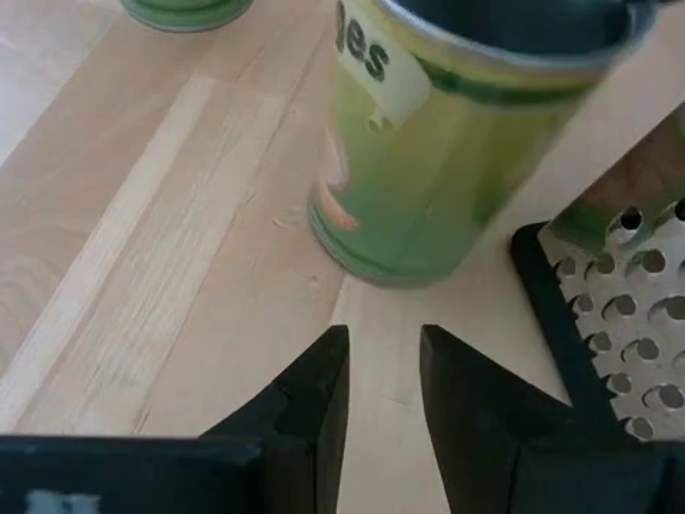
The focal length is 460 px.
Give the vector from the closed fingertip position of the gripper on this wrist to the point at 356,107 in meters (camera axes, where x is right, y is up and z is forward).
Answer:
(-0.006, 0.056, 0.003)

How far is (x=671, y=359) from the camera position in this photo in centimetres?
12.0

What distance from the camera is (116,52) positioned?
20.7cm

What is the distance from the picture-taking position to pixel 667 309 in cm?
11.9

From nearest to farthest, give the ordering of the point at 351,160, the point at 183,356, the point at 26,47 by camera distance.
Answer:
the point at 351,160 → the point at 183,356 → the point at 26,47

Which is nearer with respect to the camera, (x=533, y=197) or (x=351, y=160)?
(x=351, y=160)

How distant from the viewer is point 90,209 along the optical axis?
0.562ft

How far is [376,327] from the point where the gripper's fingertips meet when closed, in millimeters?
52

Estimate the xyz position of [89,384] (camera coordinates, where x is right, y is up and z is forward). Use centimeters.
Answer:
(-8.0, -4.0, 14.4)

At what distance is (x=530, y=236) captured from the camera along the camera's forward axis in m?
0.17

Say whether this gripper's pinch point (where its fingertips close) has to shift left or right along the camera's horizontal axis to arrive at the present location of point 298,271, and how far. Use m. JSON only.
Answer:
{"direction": "left", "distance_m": 0.025}

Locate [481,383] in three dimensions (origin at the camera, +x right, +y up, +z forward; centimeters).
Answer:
(2.2, -2.0, 7.5)

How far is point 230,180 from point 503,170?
0.358ft

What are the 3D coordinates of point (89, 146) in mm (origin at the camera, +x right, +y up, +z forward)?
(-101, 44, 183)

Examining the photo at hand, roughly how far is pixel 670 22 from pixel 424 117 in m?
0.24

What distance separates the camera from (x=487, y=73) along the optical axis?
0.284 feet

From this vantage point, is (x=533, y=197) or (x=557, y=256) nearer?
(x=557, y=256)

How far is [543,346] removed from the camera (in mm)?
164

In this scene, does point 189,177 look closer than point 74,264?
No

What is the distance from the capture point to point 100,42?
0.21 m

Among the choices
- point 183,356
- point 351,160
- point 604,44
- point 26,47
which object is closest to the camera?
point 604,44

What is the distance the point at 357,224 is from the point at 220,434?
0.10m

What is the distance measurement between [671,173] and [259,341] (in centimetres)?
12.7

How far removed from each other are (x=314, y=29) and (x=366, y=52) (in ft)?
0.48

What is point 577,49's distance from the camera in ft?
0.30

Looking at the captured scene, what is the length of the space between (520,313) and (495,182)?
7.0 centimetres

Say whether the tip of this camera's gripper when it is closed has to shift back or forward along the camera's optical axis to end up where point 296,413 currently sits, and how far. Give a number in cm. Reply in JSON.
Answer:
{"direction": "back", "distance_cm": 4.5}
